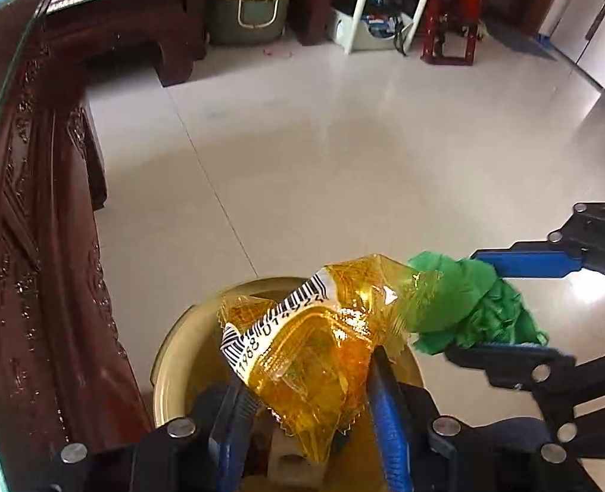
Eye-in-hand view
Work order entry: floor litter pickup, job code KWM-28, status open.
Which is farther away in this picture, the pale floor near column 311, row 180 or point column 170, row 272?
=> the pale floor near column 311, row 180
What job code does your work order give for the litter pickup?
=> Job code KWM-28
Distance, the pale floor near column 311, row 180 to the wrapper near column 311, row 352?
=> 0.807 meters
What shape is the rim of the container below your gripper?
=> The container's rim is round.
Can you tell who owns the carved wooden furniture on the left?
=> No, I can't tell who owns it from the photo.
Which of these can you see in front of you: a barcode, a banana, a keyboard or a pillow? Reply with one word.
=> Barcode
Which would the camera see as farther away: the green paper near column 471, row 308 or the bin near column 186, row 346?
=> the bin
